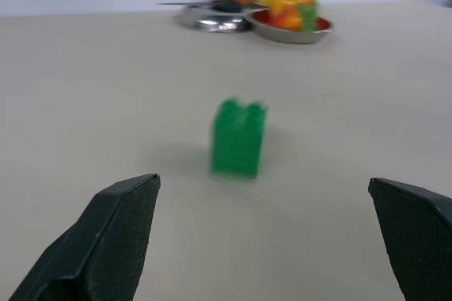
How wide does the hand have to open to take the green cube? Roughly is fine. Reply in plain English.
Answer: That'd be about 3 centimeters.
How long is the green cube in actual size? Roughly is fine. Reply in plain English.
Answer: 5 centimeters end to end.
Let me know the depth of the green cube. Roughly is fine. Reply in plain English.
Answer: About 20 centimeters from the camera.
